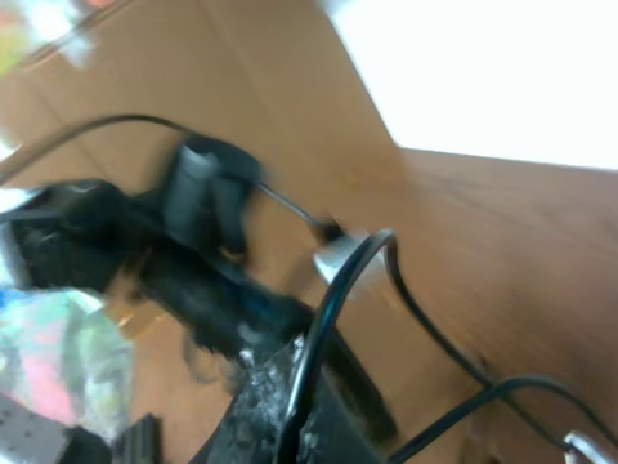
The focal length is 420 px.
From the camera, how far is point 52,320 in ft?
2.989

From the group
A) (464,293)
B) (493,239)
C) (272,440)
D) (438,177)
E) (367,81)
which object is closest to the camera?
(272,440)

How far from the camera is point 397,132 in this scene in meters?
1.035

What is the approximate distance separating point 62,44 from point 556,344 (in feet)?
3.134

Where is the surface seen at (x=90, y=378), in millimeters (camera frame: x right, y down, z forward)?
(-528, 354, 968)

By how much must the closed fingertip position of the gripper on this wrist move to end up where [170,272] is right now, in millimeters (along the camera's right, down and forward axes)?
(-84, -8, 175)

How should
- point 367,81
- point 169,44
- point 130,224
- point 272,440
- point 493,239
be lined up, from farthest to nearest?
1. point 367,81
2. point 169,44
3. point 493,239
4. point 130,224
5. point 272,440

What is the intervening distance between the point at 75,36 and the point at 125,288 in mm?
761

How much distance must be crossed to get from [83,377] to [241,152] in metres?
0.937

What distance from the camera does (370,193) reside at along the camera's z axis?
0.877 metres

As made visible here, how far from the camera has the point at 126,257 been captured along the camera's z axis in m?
0.270

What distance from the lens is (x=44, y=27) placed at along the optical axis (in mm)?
784

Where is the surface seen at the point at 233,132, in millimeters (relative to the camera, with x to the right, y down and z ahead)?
(-174, -228, 945)

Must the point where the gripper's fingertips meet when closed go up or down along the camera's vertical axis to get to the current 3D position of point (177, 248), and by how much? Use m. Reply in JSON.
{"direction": "up", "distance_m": 0.024}

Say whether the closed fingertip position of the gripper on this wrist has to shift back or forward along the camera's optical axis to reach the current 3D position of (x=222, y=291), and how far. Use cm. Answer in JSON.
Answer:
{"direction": "forward", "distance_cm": 17.4}

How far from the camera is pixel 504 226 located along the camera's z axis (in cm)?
58.1

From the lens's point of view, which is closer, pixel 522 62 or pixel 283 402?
pixel 283 402

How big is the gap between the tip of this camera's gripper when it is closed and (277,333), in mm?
163

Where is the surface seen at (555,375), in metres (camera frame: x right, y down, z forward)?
(0.218, 0.127, 0.387)

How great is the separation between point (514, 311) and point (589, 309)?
0.218 ft

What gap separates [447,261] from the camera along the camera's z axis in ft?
1.921

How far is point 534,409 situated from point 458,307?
0.493 ft

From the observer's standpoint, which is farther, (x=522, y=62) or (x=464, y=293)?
(x=522, y=62)

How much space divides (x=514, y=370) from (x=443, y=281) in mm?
163

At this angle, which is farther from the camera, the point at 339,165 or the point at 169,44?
the point at 339,165

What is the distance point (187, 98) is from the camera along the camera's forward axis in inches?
35.19

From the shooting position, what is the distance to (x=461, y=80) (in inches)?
28.74
